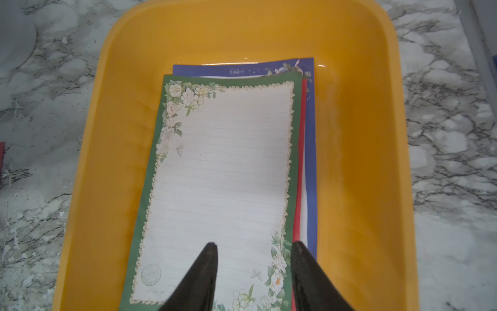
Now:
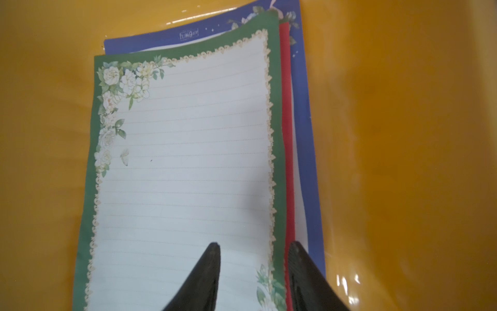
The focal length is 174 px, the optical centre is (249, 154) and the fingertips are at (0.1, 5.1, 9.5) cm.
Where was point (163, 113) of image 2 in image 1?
[212, 122]
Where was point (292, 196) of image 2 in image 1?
[300, 187]
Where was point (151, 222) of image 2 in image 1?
[196, 198]
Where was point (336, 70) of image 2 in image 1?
[334, 111]
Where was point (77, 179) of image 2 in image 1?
[141, 161]
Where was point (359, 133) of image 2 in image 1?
[344, 152]
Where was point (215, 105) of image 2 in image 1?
[252, 123]
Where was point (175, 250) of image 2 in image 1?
[211, 220]
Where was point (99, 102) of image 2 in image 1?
[163, 107]
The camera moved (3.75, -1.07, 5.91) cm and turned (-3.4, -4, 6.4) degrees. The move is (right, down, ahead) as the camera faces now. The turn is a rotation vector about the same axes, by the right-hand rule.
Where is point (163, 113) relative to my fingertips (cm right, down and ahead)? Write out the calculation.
Match in image 1: (212, 122)
Lens distortion: small
Without the rotation = (212, 122) rotated by (3.4, 4, -6.4) degrees = (220, 115)
Disparity in x = 220 - 163 = 57 px
Pixels from centre = 220 - 249 = -29 px
Depth = (focal length · move right - pixels from centre · move ahead) / disparity = (174 · 3.75 - (-29) · 5.91) / 57 = (652.5 - (-171.39)) / 57 = 823.89 / 57 = 14.5 cm
Right of the camera ≈ -7.2 cm
Down from the camera ≈ -3.1 cm
From the fingertips = (right, down, depth) - fingertips = (-7.2, -3.1, 14.5) - (0.1, 5.1, 9.5) = (-7.3, -8.2, 5.0) cm
Between the fingers? no
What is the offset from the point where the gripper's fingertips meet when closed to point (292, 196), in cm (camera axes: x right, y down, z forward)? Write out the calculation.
Match in image 1: (300, 187)
Lens distortion: small
Without the rotation = (300, 187) rotated by (3.4, 4, -6.4) degrees = (316, 170)
Disparity in y = 170 - 196 = -26 px
Pixels from centre = 170 - 154 = 16 px
Depth = (focal length · move down - pixels from centre · move ahead) / disparity = (174 · (-1.07) - 16 · 5.91) / (-26) = (-186.18 - 94.56) / (-26) = -280.74 / (-26) = 10.8 cm
Right of the camera ≈ 2.6 cm
Down from the camera ≈ 2.4 cm
From the fingertips = (right, down, depth) - fingertips = (2.6, 2.4, 10.8) - (0.1, 5.1, 9.5) = (2.5, -2.7, 1.3) cm
Between the fingers? no
